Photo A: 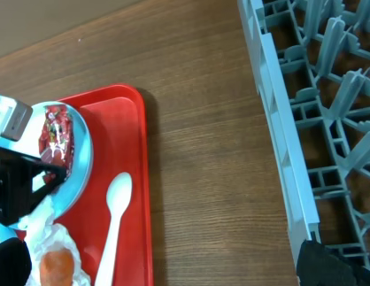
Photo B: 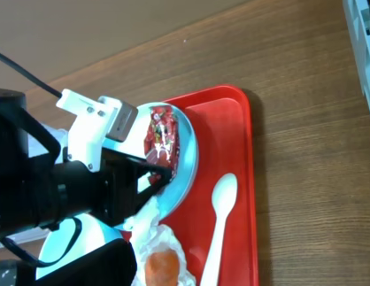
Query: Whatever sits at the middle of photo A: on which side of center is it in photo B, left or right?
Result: right
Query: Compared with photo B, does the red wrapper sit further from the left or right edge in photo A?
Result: right
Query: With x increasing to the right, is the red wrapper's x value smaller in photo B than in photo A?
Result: no
